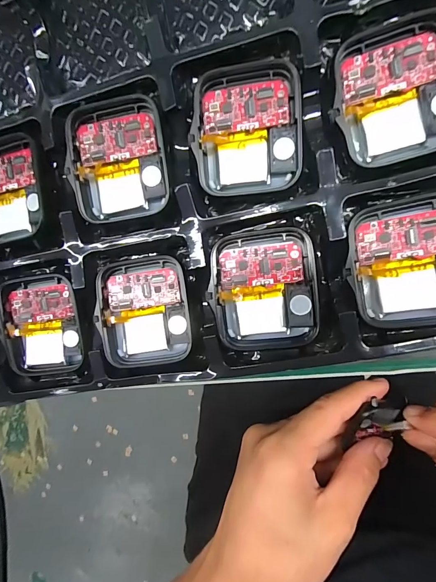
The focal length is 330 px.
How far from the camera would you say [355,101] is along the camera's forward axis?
119mm

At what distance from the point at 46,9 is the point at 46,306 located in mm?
120

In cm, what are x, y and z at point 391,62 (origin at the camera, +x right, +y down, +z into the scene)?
(5.6, -7.4, 11.7)

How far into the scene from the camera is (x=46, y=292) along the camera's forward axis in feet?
0.45

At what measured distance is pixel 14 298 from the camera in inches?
5.48

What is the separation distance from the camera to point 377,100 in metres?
0.12

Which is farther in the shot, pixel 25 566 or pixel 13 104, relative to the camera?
pixel 25 566

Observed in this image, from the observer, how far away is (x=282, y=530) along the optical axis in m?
0.17

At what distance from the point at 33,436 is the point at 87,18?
105.9cm

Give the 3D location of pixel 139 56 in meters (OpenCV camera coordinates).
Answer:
(-0.030, -0.088, 0.129)

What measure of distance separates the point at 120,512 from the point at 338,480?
0.95 m

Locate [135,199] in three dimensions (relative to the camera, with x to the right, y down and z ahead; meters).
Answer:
(-0.032, -0.034, 0.127)

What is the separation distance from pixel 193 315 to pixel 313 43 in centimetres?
10.0

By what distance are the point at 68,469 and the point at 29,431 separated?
16.0cm

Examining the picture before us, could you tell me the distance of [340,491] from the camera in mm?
184

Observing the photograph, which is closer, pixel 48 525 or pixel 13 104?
pixel 13 104

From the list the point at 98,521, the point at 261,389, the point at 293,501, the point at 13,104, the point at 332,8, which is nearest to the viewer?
the point at 332,8

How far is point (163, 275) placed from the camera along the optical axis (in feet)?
0.43

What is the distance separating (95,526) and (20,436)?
1.121ft

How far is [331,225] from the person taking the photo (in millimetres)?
117

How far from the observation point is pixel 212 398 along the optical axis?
1.134 feet

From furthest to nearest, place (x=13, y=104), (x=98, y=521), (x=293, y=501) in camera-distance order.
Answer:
1. (x=98, y=521)
2. (x=293, y=501)
3. (x=13, y=104)

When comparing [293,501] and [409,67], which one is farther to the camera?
[293,501]
